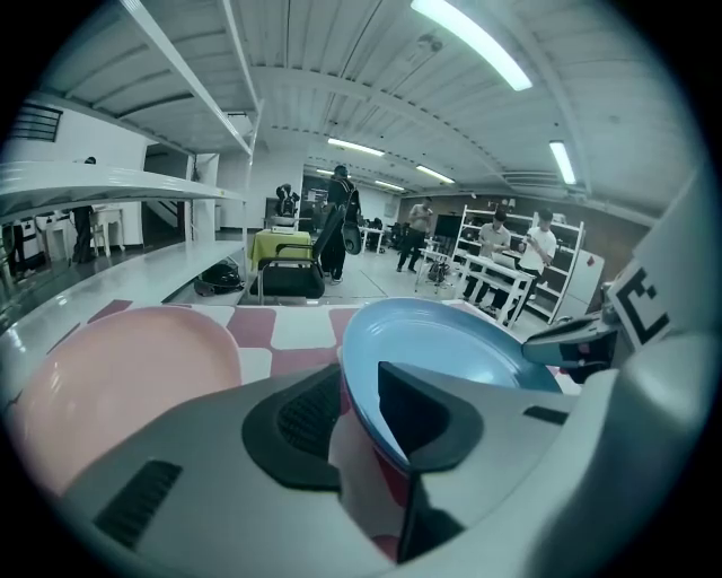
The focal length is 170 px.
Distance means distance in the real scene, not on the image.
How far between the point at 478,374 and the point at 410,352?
84mm

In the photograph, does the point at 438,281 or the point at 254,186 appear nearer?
the point at 438,281

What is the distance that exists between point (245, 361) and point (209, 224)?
1953 mm

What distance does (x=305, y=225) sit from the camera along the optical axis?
4918 mm

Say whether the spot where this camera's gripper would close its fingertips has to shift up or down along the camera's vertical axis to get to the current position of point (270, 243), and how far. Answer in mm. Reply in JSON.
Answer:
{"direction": "up", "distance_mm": 489}

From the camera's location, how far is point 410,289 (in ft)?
8.93

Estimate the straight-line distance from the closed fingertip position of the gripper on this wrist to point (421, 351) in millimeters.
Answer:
115

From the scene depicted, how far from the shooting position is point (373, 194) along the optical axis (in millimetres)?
5384

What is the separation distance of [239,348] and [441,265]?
3.71m

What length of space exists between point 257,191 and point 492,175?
20.380ft

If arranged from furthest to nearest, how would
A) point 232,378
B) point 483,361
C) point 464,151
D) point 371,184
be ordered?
point 371,184, point 464,151, point 483,361, point 232,378

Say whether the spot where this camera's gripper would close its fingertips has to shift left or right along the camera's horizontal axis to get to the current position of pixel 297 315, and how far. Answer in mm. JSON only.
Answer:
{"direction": "left", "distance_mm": 98}

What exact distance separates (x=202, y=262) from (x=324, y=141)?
13.991 feet

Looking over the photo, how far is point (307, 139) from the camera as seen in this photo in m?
3.31

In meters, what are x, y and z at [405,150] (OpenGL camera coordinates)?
(1.145, 3.186, -3.409)

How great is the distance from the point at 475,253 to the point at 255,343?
519.6 cm

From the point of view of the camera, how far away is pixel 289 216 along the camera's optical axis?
4010 mm

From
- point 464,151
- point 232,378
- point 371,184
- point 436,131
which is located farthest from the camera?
point 371,184

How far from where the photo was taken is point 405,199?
548.8cm

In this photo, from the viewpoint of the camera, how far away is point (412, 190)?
17.695 feet

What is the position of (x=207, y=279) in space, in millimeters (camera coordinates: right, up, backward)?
(-1298, 28, -1178)

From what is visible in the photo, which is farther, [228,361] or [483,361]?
[483,361]

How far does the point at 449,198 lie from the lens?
4.95 metres

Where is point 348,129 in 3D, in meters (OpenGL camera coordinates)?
(-0.207, 3.198, -2.817)

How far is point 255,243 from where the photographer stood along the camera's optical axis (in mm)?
1665

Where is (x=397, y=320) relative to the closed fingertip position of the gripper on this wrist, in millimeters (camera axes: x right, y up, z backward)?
(46, 2, -116)

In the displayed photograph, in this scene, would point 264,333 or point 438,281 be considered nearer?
point 264,333
